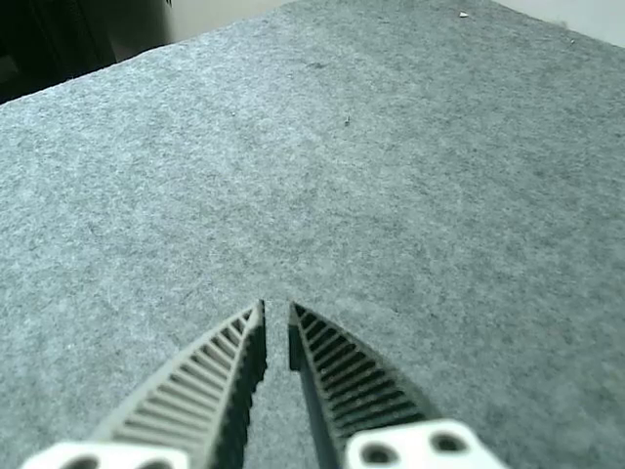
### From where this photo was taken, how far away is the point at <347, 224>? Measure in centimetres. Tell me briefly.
Measured from the camera, the point at <347, 224> is 24.4 cm away.

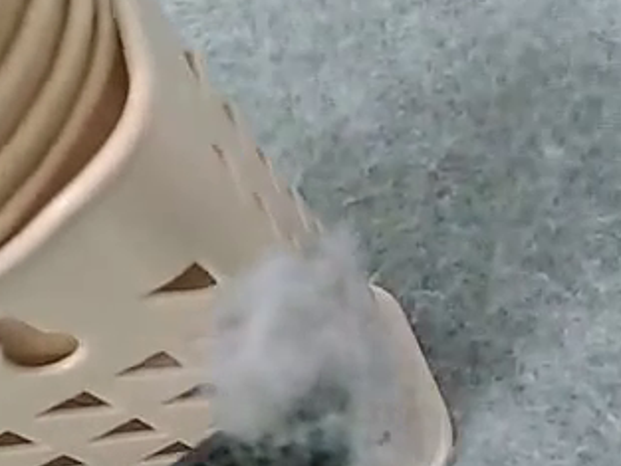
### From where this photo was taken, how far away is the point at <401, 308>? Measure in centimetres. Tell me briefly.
Measured from the camera, the point at <401, 308> is 27.5 cm away.

